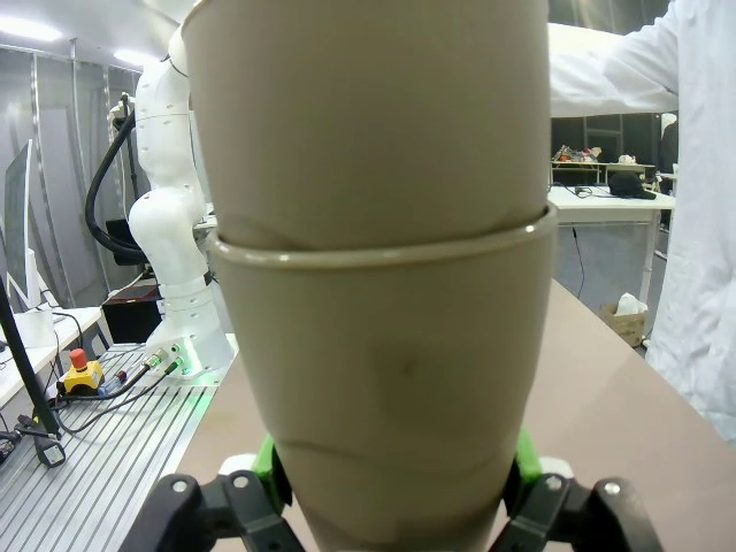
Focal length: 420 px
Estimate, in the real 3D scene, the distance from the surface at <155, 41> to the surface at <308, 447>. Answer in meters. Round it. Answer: 4.79
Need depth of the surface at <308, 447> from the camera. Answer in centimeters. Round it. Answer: 8
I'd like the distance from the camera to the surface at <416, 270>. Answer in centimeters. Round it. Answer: 6
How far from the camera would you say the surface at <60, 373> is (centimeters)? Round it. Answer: 81
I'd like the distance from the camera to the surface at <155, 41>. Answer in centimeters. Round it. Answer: 340
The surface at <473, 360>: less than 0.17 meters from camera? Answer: yes
